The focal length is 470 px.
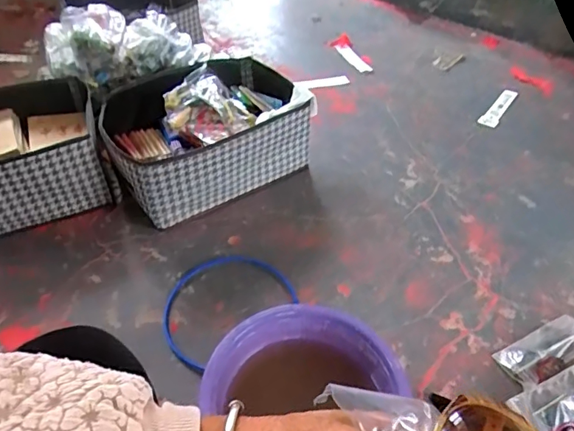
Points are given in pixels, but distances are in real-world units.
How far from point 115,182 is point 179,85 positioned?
0.927ft

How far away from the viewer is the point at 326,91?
61.50 inches

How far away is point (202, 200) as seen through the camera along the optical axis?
3.493 ft

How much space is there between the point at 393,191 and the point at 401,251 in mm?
208

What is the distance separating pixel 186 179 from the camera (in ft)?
3.23

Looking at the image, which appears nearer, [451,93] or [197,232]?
[197,232]

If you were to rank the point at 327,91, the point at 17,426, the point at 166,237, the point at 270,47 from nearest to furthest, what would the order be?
the point at 17,426 → the point at 166,237 → the point at 327,91 → the point at 270,47

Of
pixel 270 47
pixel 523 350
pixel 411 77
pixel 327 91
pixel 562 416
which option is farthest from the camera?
pixel 270 47

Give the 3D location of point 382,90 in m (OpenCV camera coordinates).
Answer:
(0.326, -0.429, 1.625)

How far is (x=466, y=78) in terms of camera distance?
5.645ft

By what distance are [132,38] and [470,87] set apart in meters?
1.13

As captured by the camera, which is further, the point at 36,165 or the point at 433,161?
the point at 433,161

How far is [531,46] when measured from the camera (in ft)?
6.42

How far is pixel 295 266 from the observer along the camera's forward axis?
39.39 inches

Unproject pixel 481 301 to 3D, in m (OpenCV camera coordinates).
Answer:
(0.386, 0.170, 0.938)

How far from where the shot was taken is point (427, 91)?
64.84 inches

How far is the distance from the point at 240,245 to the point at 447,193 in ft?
1.78

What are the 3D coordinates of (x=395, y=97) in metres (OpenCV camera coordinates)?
(0.366, -0.396, 1.595)

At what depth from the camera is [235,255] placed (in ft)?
3.26

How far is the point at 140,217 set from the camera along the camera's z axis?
1.06 metres

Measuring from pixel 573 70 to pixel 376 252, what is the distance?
1.30m

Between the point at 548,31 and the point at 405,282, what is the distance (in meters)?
1.54

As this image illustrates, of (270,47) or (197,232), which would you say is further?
(270,47)
